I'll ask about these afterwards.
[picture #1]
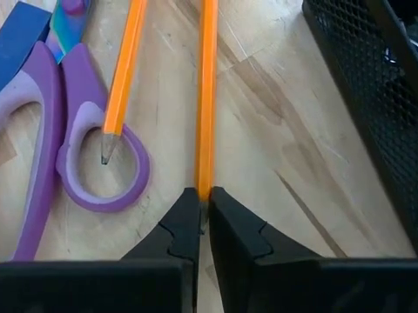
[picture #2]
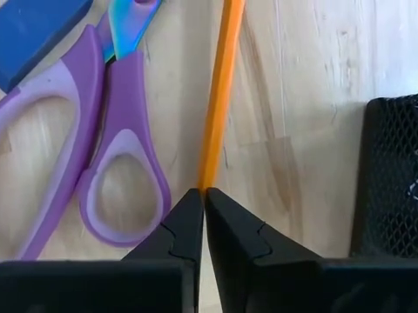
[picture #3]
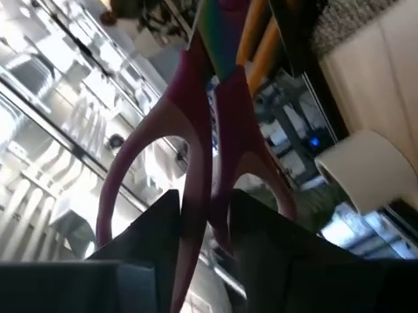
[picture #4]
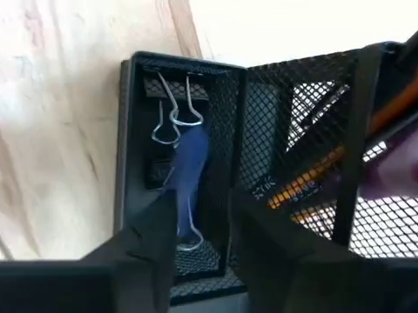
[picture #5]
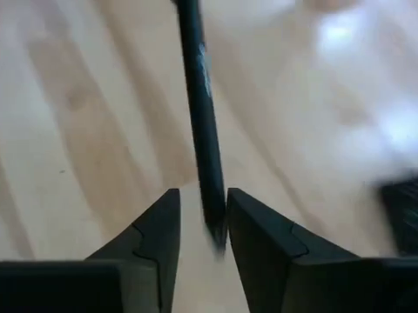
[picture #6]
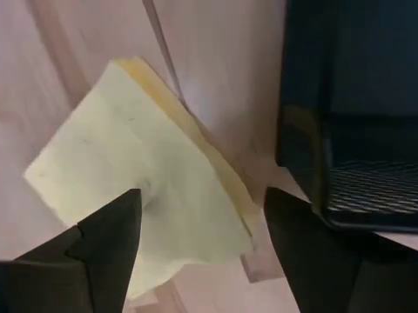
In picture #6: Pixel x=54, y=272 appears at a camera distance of 4.4 cm.
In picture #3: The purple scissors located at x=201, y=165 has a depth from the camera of 9.7 cm.
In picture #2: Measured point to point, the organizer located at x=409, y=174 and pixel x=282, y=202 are 4.5 cm apart.
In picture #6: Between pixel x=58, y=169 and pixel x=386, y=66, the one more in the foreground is pixel x=386, y=66.
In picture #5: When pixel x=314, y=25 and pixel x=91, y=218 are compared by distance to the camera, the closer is pixel x=91, y=218.
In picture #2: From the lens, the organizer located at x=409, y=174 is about 10.5 cm away.
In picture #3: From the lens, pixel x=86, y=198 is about 264.9 cm away.
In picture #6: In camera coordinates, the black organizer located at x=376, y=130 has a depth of 10.1 cm.
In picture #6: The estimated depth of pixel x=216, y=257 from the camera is 12.7 cm.
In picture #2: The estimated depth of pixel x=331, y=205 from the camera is 12.7 cm.
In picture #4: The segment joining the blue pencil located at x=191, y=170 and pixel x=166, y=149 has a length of 1.8 cm.
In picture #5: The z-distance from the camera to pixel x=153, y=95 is 23.1 cm.
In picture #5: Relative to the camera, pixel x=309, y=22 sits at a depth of 29.7 cm.
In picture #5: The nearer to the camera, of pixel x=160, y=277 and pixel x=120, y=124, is pixel x=160, y=277.
